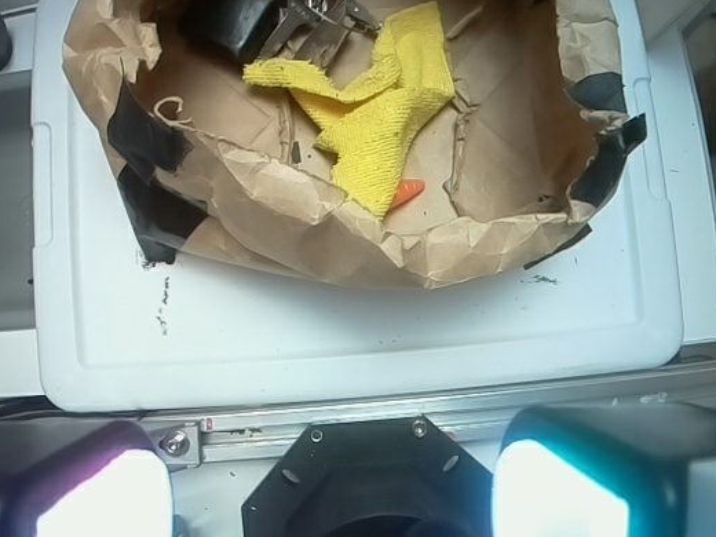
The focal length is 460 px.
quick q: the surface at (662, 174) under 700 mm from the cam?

Yes.

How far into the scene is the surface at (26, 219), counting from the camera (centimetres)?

28.8 cm.

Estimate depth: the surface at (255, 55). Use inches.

11.0 in.

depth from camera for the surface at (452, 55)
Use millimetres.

297 mm.

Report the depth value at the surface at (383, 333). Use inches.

11.1 in.

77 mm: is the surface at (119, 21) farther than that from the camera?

Yes.

